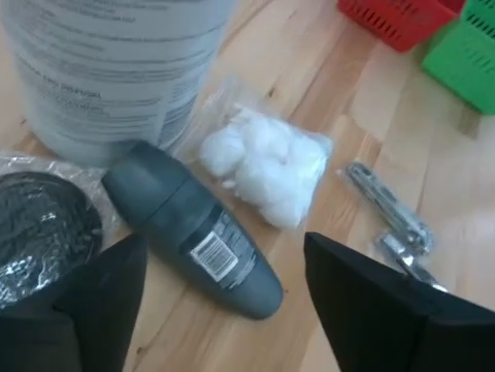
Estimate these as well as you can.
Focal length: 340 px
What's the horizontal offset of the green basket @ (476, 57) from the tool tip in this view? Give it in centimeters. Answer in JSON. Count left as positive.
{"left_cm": -24.8}
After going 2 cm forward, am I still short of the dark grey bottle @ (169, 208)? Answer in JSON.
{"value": true}
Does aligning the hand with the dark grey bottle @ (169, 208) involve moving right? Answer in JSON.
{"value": false}
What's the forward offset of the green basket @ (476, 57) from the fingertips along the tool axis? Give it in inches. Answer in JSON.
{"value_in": 9.4}
